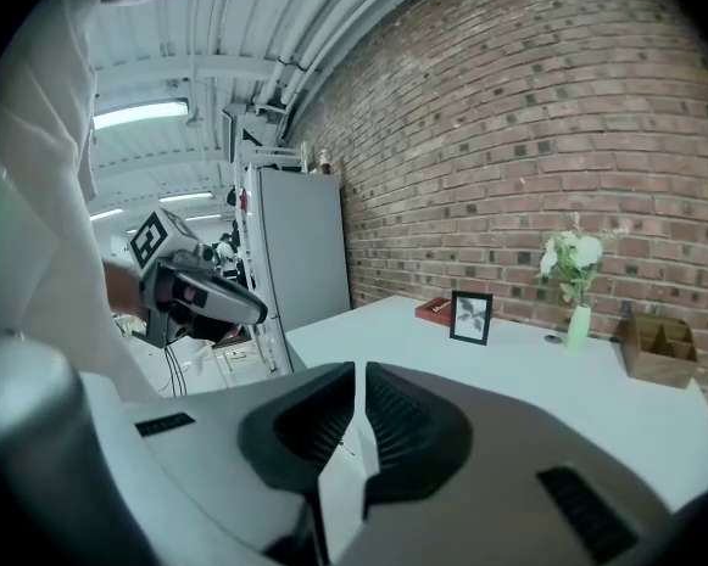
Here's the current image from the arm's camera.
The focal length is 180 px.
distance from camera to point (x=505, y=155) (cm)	41.9
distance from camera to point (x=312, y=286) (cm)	112.3
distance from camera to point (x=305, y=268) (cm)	107.9
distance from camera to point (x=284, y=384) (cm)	7.3
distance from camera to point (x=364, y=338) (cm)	59.2
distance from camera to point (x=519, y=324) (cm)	49.9
